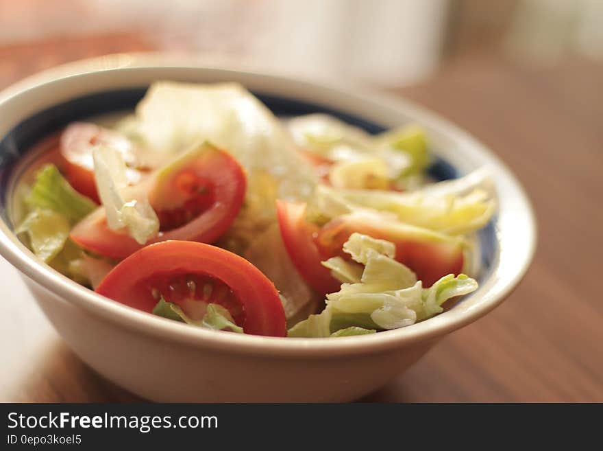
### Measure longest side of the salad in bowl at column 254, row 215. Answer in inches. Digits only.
5.8

